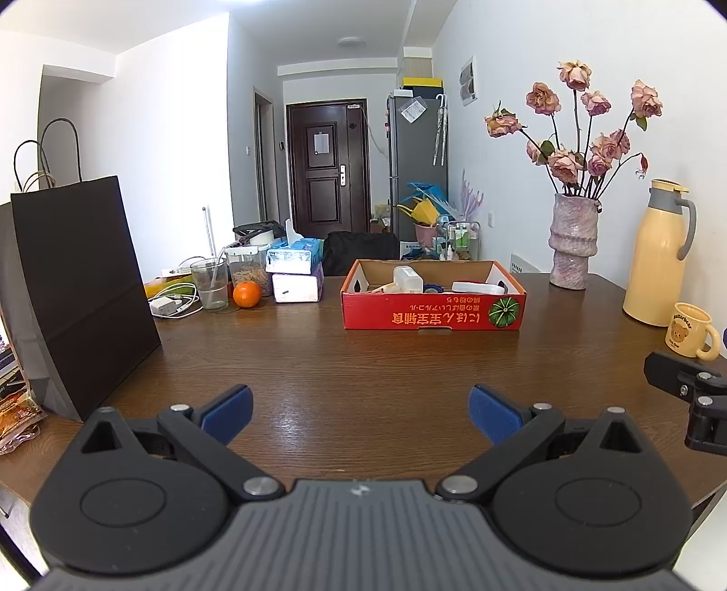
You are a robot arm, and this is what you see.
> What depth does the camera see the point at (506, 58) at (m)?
Approximately 1.387 m.
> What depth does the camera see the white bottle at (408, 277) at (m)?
Approximately 0.661 m.
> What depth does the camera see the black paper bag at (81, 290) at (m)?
Approximately 0.367 m.
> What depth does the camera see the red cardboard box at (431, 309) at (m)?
Approximately 0.572 m.
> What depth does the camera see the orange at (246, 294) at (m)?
Approximately 0.699 m.
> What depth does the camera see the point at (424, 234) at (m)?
Approximately 2.922 m.
